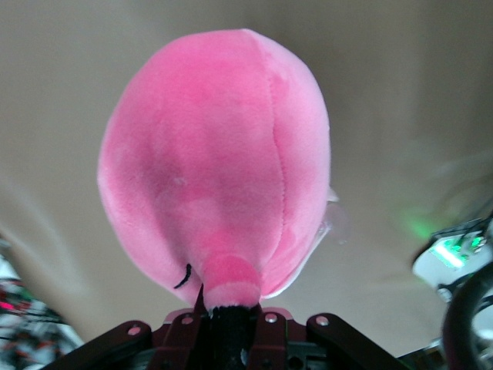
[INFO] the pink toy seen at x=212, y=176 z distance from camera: 14.2 cm
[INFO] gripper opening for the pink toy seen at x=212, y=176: 11.8 cm
